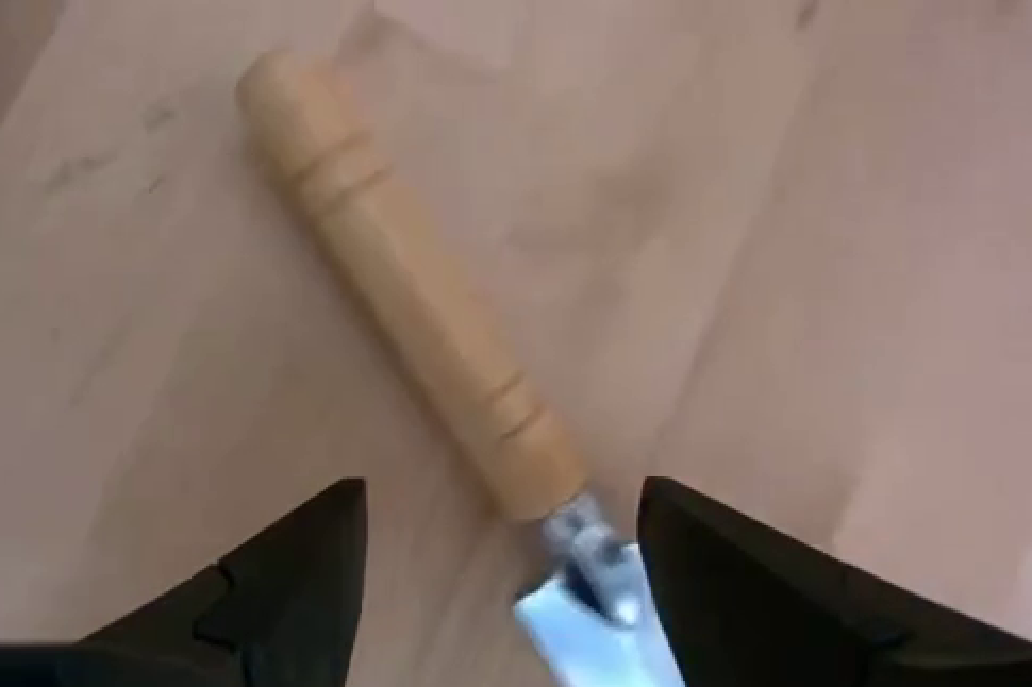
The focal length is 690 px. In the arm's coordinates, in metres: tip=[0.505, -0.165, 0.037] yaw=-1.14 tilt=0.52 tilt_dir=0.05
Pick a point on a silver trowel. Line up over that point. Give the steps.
Silver trowel: pixel (588, 617)
Spot straight below the gripper: (459, 497)
Gap right in the image ≈ 0.021 m
Gap up in the image ≈ -0.022 m
Image right, in the arm's axes = (cos(yaw), sin(yaw)) = (cos(-1.14), sin(-1.14)) = (0.418, -0.909)
Image up, in the arm's axes = (-sin(yaw), cos(yaw)) = (0.909, 0.418)
Move = gap right · image right + gap up · image up = 0.021 · (0.418, -0.909) + (-0.022) · (0.909, 0.418) = (-0.011, -0.028) m
New position = tip + move = (0.505, -0.165) + (-0.011, -0.028) = (0.494, -0.193) m
Length of the move = √((-0.011)² + (-0.028)²) = 0.030 m
Lined up to begin with (within 0.02 m)? 0.030 ≥ 0.02, so no
